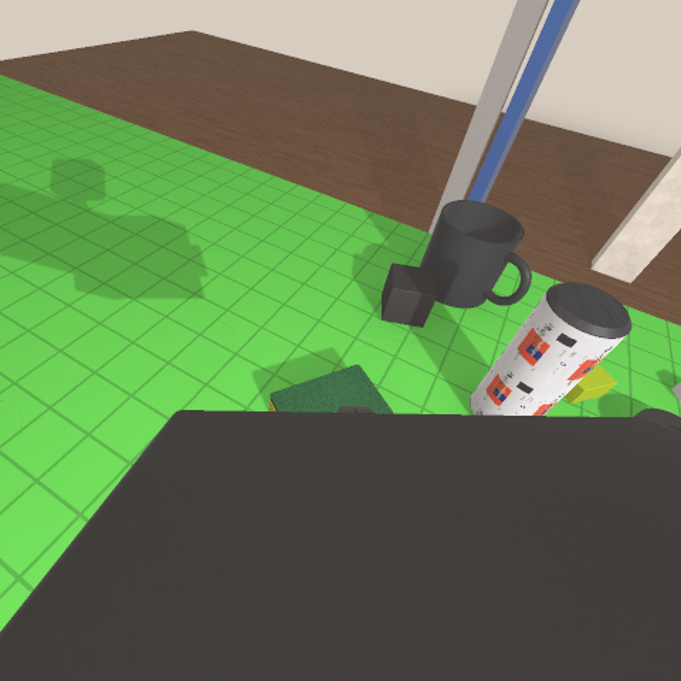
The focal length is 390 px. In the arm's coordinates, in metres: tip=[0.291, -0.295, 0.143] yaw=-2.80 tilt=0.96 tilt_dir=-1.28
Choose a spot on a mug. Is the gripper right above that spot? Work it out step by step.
Mug: pixel (474, 258)
Where the gripper would land if it went straight down: (302, 550)
Error right in the image ≈ 0.171 m
Error up in the image ≈ 0.260 m
Image right, in the arm's axes = (cos(yaw), sin(yaw)) = (cos(-2.80), sin(-2.80)) = (-0.942, -0.335)
Image up, in the arm's axes = (-sin(yaw), cos(yaw)) = (0.335, -0.942)
Move = error right × image right + error up × image up = 0.171 × (-0.942, -0.335) + 0.260 × (0.335, -0.942) = (-0.074, -0.302) m
Target = tip + move = (0.291, -0.295) + (-0.074, -0.302) = (0.217, -0.597) m
Length of the move = √((-0.074)² + (-0.302)²) = 0.311 m
Lined up (within 0.02 m)? 0.311 ≥ 0.02, so no
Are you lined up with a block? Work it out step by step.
Block: pixel (407, 295)
Where the gripper would land if it went straight down: (302, 550)
Error right in the image ≈ 0.102 m
Error up in the image ≈ 0.225 m
Image right, in the arm's axes = (cos(yaw), sin(yaw)) = (cos(-2.80), sin(-2.80)) = (-0.942, -0.335)
Image up, in the arm's axes = (-sin(yaw), cos(yaw)) = (0.335, -0.942)
Move = error right × image right + error up × image up = 0.102 × (-0.942, -0.335) + 0.225 × (0.335, -0.942) = (-0.021, -0.246) m
Target = tip + move = (0.291, -0.295) + (-0.021, -0.246) = (0.270, -0.541) m
Length of the move = √((-0.021)² + (-0.246)²) = 0.247 m
Lined up (within 0.02 m)? 0.247 ≥ 0.02, so no
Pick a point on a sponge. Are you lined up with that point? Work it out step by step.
Sponge: pixel (331, 393)
Where the gripper would land if it went straight down: (302, 550)
Error right in the image ≈ 0.021 m
Error up in the image ≈ 0.109 m
Image right, in the arm's axes = (cos(yaw), sin(yaw)) = (cos(-2.80), sin(-2.80)) = (-0.942, -0.335)
Image up, in the arm's axes = (-sin(yaw), cos(yaw)) = (0.335, -0.942)
Move = error right × image right + error up × image up = 0.021 × (-0.942, -0.335) + 0.109 × (0.335, -0.942) = (0.017, -0.110) m
Target = tip + move = (0.291, -0.295) + (0.017, -0.110) = (0.308, -0.405) m
Length of the move = √(0.017² + (-0.110)²) = 0.111 m
Lined up (within 0.02 m)? 0.111 ≥ 0.02, so no
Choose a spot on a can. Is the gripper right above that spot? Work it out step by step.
Can: pixel (552, 351)
Where the gripper would land if it went straight down: (302, 550)
Error right in the image ≈ 0.158 m
Error up in the image ≈ 0.098 m
Image right, in the arm's axes = (cos(yaw), sin(yaw)) = (cos(-2.80), sin(-2.80)) = (-0.942, -0.335)
Image up, in the arm's axes = (-sin(yaw), cos(yaw)) = (0.335, -0.942)
Move = error right × image right + error up × image up = 0.158 × (-0.942, -0.335) + 0.098 × (0.335, -0.942) = (-0.116, -0.145) m
Target = tip + move = (0.291, -0.295) + (-0.116, -0.145) = (0.175, -0.440) m
Length of the move = √((-0.116)² + (-0.145)²) = 0.186 m
Lined up (within 0.02 m)? 0.186 ≥ 0.02, so no
